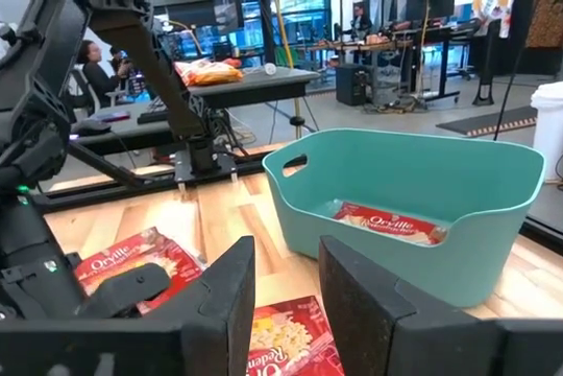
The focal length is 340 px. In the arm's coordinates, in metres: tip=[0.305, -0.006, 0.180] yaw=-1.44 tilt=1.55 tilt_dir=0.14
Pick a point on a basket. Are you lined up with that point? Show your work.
Basket: at (448, 262)
Spot straight below the gripper: below the picture
Gap right in the picture ≈ 0.138 m
Gap up in the picture ≈ 0.148 m
Picture right, in the arm's axes = (cos(yaw), sin(yaw)) = (cos(-1.44), sin(-1.44)) = (0.130, -0.991)
Picture up, in the arm's axes = (-sin(yaw), cos(yaw)) = (0.991, 0.130)
Move = gap right × picture right + gap up × picture up = 0.138 × (0.130, -0.991) + 0.148 × (0.991, 0.130) = (0.165, -0.118) m
New position = tip + move = (0.305, -0.006) + (0.165, -0.118) = (0.470, -0.124) m
Distance to move = √(0.165² + (-0.118)²) = 0.203 m
Lined up (within 0.02 m)? 0.203 ≥ 0.02, so no
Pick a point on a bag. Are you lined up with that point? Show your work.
Bag: at (386, 224)
Spot straight below the gripper: below the picture
Gap right in the picture ≈ 0.134 m
Gap up in the picture ≈ 0.293 m
Picture right, in the arm's axes = (cos(yaw), sin(yaw)) = (cos(-1.44), sin(-1.44)) = (0.130, -0.991)
Picture up, in the arm's axes = (-sin(yaw), cos(yaw)) = (0.991, 0.130)
Move = gap right × picture right + gap up × picture up = 0.134 × (0.130, -0.991) + 0.293 × (0.991, 0.130) = (0.308, -0.095) m
New position = tip + move = (0.305, -0.006) + (0.308, -0.095) = (0.613, -0.101) m
Distance to move = √(0.308² + (-0.095)²) = 0.322 m
Lined up (within 0.02 m)? 0.322 ≥ 0.02, so no
